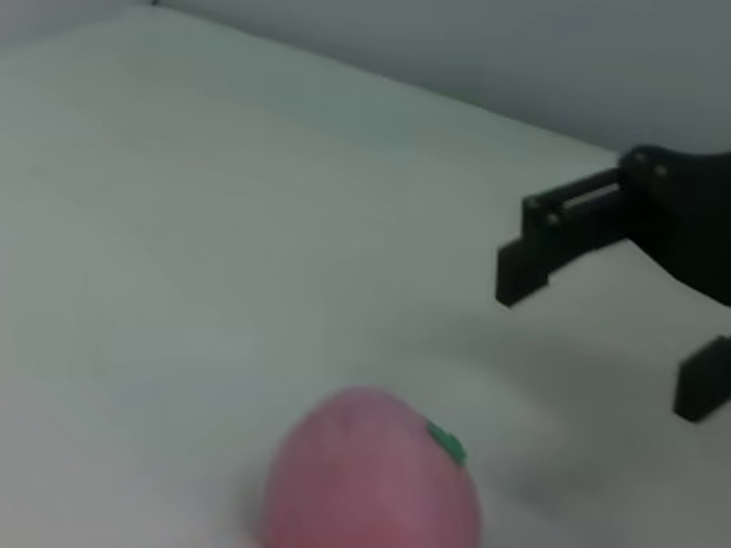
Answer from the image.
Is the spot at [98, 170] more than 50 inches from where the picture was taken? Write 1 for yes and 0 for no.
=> 0
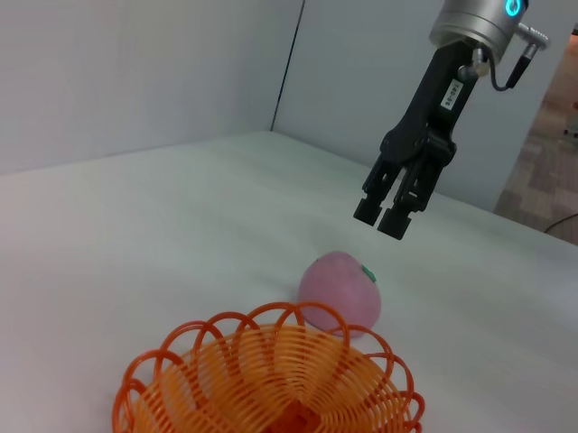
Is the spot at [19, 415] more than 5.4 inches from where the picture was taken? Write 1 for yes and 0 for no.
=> 1
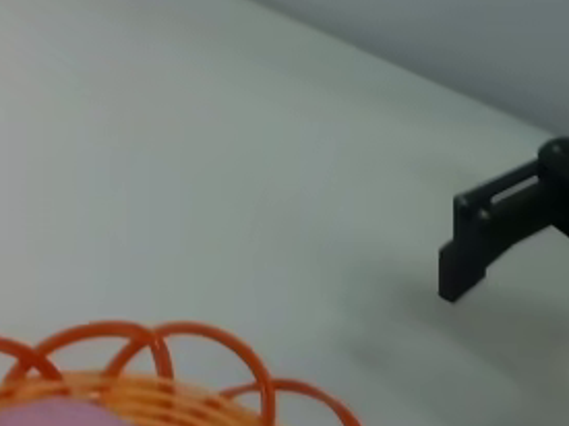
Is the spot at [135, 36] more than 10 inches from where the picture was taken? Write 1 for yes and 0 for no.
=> 1
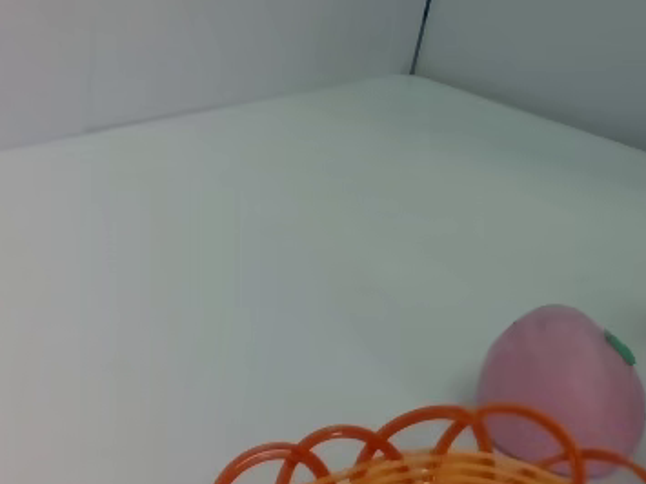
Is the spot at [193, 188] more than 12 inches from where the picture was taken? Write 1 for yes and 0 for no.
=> 1
